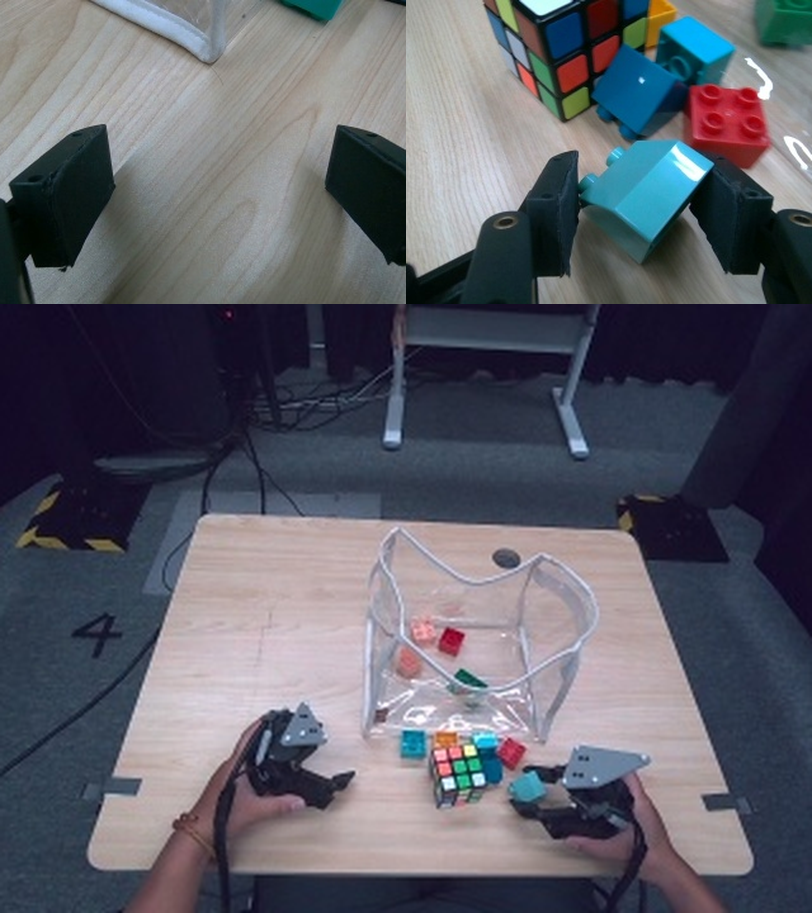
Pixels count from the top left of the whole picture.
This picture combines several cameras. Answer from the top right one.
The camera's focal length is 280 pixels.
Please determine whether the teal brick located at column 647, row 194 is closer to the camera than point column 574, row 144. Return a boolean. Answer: true
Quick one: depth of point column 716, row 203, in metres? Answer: approximately 0.078 m
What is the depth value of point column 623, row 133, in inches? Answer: approximately 5.1 in
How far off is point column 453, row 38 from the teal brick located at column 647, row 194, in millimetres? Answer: approximately 174 mm
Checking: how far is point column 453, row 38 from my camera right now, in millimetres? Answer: approximately 178 mm
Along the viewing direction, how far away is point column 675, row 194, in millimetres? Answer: approximately 73 mm
